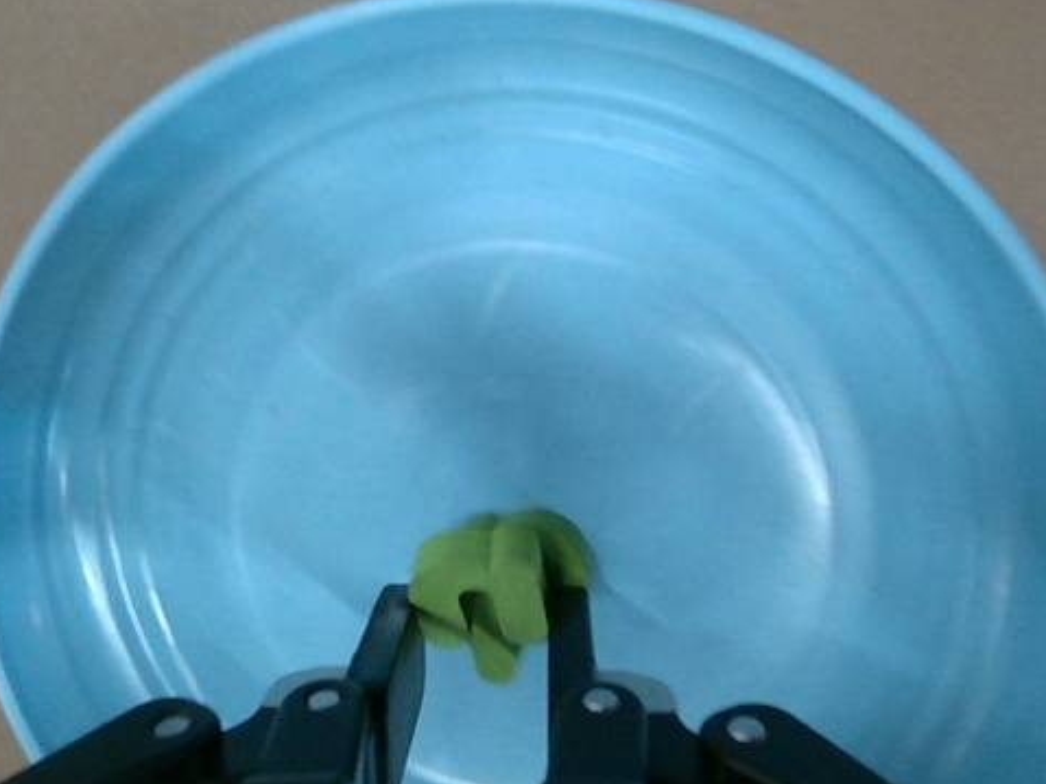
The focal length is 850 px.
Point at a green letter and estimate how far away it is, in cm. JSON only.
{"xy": [496, 586], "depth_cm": 14.5}
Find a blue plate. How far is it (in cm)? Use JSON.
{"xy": [223, 252], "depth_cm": 15.1}
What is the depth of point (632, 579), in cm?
16.3
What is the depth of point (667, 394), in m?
0.155
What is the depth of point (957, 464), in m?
0.146
